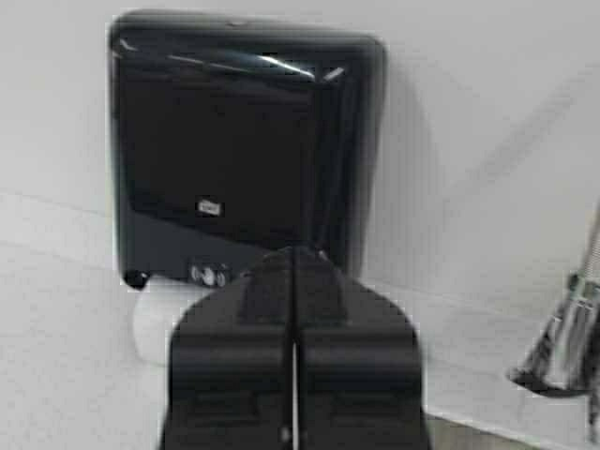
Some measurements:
Q1. Give me the direct distance from the spot at column 347, row 46 to the spot at column 489, row 77. (in m)
A1. roughly 0.193 m

Q2. Do you think the spot at column 347, row 46 or the spot at column 10, row 109 is closer to the camera?
A2. the spot at column 347, row 46

Q3. Distance from camera: which is greater, the spot at column 411, row 72 or the spot at column 568, row 383?
A3. the spot at column 411, row 72

Q4. In the actual world, the spot at column 483, row 82 is how far from the spot at column 568, row 383 (m)?
A4. roughly 0.350 m

Q5. How far is the spot at column 344, row 142 located from the spot at column 411, row 72 (m)?
A5. roughly 0.171 m

